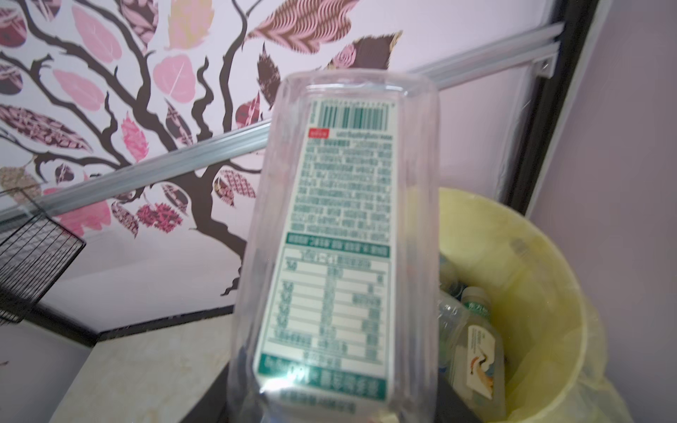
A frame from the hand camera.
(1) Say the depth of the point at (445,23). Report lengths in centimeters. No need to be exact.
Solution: 32 cm.
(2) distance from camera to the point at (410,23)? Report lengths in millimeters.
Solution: 314 mm.
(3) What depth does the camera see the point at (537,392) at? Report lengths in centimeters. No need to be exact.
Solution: 19 cm.
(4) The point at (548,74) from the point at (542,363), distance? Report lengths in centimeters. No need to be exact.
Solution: 34 cm.
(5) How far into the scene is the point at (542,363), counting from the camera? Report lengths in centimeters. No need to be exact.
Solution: 22 cm.
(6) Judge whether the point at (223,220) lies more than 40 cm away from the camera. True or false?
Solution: True.
